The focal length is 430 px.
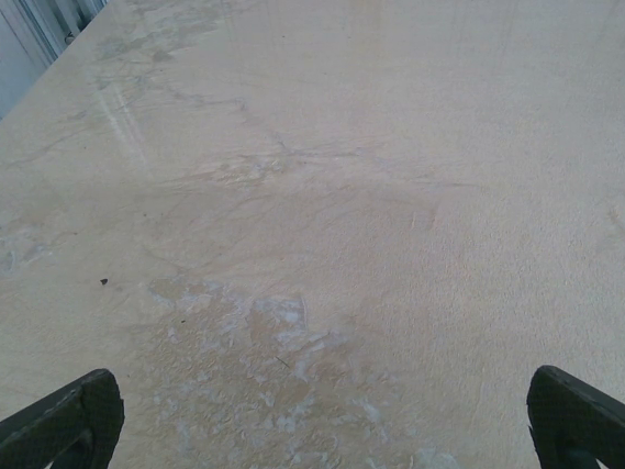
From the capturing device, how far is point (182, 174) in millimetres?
245

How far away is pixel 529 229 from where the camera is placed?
0.196m

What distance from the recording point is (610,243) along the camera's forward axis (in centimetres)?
18.7

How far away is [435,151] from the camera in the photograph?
0.237 metres

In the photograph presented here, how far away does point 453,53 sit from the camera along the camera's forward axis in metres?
0.300

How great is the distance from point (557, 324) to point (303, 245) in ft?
0.366

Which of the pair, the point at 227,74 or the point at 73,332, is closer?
the point at 73,332

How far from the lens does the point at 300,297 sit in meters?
0.185

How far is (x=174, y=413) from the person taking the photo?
158 millimetres

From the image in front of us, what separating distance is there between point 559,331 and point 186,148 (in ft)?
0.709

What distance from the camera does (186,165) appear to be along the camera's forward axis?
0.250m

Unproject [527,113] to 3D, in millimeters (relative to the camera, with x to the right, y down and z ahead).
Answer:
(127, -71, 250)

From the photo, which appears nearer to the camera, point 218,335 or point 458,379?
point 458,379

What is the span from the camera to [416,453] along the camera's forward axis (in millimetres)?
141

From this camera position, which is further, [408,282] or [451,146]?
[451,146]

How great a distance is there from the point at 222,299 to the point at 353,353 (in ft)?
0.204

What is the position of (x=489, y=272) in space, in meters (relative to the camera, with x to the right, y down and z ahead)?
(0.077, 0.017, 0.184)

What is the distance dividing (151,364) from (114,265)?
0.060 meters

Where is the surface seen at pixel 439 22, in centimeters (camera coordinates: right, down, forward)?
(9.9, -16.4, 33.0)

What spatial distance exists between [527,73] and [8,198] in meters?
0.328

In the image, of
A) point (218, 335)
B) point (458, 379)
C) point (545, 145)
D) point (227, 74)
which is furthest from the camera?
point (227, 74)

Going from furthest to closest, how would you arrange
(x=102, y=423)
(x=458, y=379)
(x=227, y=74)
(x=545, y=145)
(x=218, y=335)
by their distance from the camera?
(x=227, y=74), (x=545, y=145), (x=218, y=335), (x=458, y=379), (x=102, y=423)
